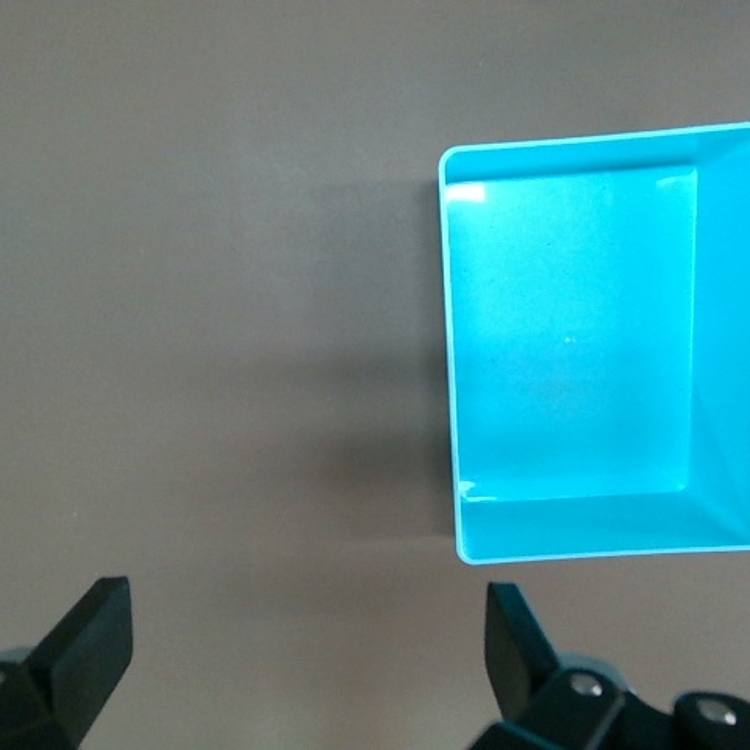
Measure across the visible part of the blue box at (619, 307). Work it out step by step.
Real span ≈ 32.0 cm
Edges: (611, 137), (632, 553)
Span in pixels = √((632 - 611)² + (553 - 137)²) = 417 px
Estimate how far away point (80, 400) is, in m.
0.577
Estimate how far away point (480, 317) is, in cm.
54.5
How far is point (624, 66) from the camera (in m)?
0.503
